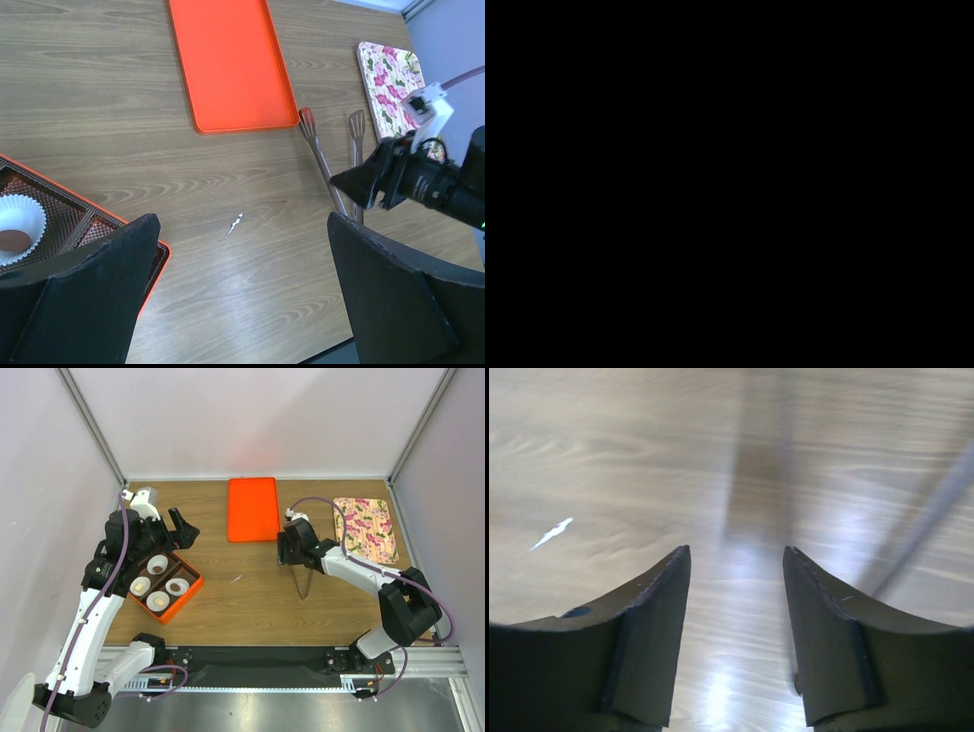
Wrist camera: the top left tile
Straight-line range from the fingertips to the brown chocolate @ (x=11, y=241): 31 centimetres.
